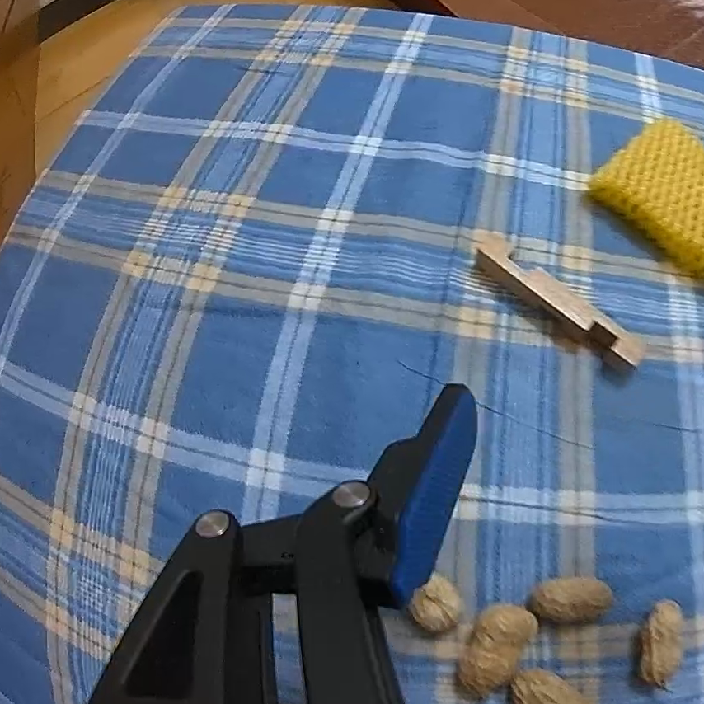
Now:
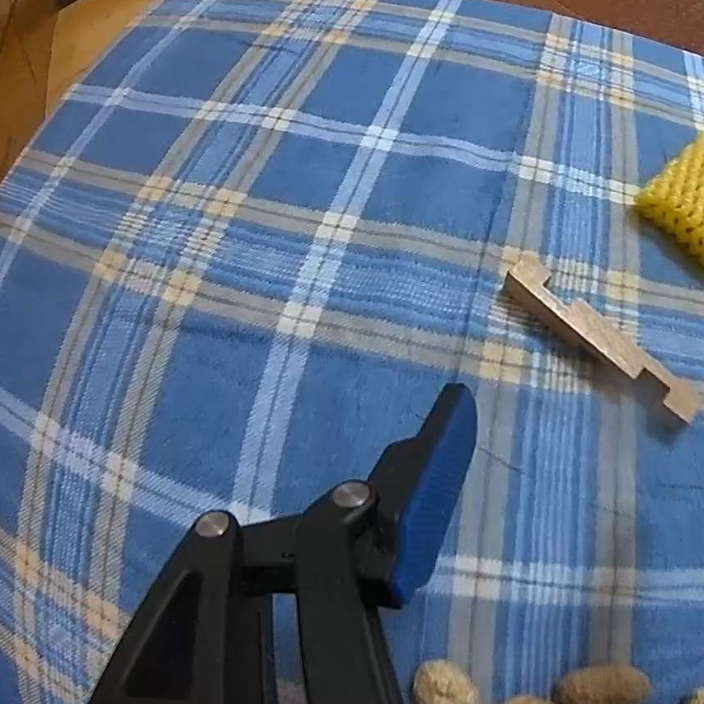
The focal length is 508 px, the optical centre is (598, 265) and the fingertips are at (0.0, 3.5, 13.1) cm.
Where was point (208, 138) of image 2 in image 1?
[216, 153]
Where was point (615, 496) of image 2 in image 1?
[575, 431]
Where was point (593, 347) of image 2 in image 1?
[553, 308]
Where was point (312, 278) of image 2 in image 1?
[315, 263]
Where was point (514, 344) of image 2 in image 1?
[486, 307]
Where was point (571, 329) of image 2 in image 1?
[534, 294]
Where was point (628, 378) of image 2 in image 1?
[583, 332]
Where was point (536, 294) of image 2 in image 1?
[504, 267]
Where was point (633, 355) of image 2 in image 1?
[587, 313]
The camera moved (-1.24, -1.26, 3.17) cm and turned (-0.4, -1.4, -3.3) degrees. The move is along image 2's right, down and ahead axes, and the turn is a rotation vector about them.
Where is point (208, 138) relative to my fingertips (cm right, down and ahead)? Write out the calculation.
Match in image 1: (216, 153)
Lens distortion: significant, but it mostly cancels in the depth
Corrected for the turn = (216, 153) rotated by (0.4, 1.4, 3.3) degrees = (241, 130)
Parallax in x = 241 − 208 = 33 px
Pixels from centre = 241 − 598 = -357 px
Depth = (focal length × move right − pixels from centre × move ahead) ÷ parallax = (508 × (-1.24) − (-357) × 3.17) ÷ 33 = (-629.92 − (-1131.69)) ÷ 33 = 501.77 ÷ 33 = 15.2 cm
Right of the camera ≈ -15.5 cm
Down from the camera ≈ -5.0 cm
From the fingertips = (right, down, depth) − fingertips = (-15.5, -5.0, 15.2) − (0.0, 3.5, 13.1) = (-15.5, -8.5, 2.1) cm
Between the fingers? no
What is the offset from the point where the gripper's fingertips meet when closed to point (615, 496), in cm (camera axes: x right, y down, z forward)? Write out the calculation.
Match in image 1: (575, 431)
Lens distortion: too large to triangulate
Depth ≈ 14.0 cm
Right of the camera ≈ 0.5 cm
Down from the camera ≈ 6.9 cm
From the fingertips = (right, down, depth) − fingertips = (0.5, 6.9, 14.0) − (0.0, 3.5, 13.1) = (0.5, 3.4, 0.9) cm
Between the fingers? no
